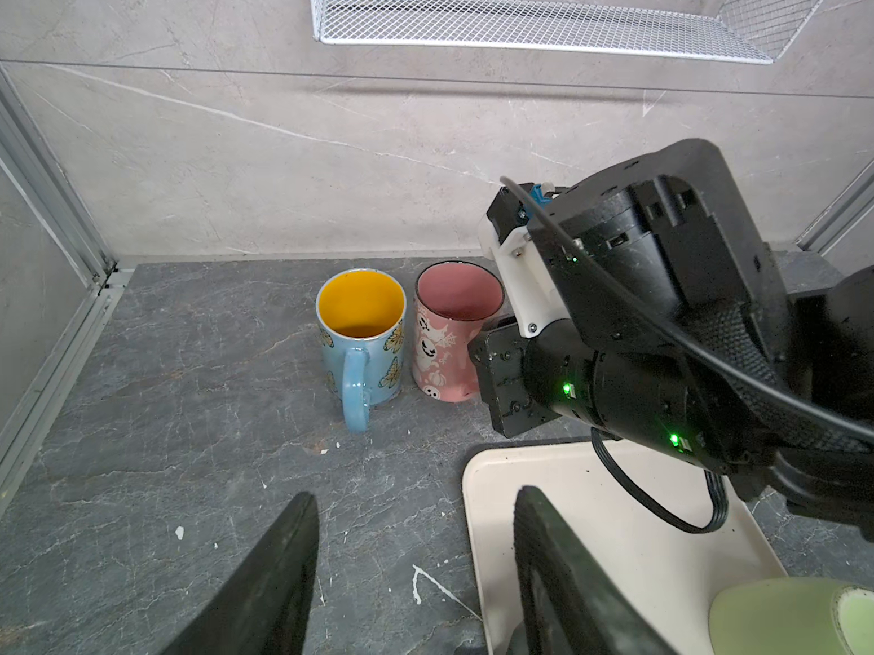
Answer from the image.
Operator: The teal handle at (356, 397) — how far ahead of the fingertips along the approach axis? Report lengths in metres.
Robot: Around 0.188 m forward.
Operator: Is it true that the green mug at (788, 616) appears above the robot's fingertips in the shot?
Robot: No.
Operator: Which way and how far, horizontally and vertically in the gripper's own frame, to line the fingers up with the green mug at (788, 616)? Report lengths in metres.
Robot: Move the gripper 0.252 m right and 0.208 m down.
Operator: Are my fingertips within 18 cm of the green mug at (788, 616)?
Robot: no
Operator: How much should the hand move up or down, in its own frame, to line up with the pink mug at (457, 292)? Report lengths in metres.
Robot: In gripper coordinates, the vertical correction needed to align with the pink mug at (457, 292) is 0.082 m down.
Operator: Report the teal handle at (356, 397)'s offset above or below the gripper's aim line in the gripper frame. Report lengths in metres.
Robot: Move the gripper 0.123 m down.
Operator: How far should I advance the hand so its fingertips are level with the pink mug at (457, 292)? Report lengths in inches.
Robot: The pink mug at (457, 292) is 11.5 in ahead.
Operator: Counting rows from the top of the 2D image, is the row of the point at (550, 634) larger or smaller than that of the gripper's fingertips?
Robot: The row number is larger for the point at (550, 634).
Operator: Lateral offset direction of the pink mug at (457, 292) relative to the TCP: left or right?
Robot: Right, as far as I can tell.
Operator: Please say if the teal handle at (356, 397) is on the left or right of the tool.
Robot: Pretty sure it's left.
